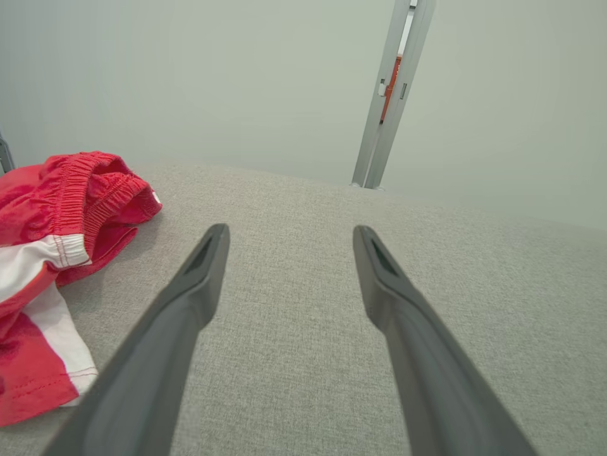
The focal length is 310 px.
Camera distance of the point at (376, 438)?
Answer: 189 mm
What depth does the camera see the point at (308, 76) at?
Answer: 697 mm
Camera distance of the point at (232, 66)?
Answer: 686 mm
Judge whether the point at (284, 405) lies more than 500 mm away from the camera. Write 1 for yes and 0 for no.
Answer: 0
